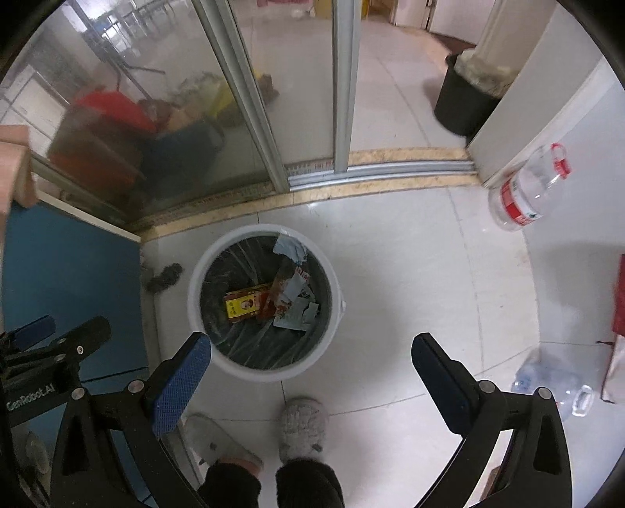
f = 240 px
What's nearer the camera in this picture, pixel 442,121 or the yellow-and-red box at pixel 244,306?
The nearer one is the yellow-and-red box at pixel 244,306.
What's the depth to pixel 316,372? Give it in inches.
22.4 inches, roughly.
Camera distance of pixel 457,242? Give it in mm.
I'd estimate 623 millimeters.
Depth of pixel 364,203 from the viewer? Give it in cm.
I'd say 65.2 centimeters.
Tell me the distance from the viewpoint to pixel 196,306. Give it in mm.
I'd say 363 millimeters.
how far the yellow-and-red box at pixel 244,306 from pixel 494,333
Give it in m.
Estimated: 0.722 meters.
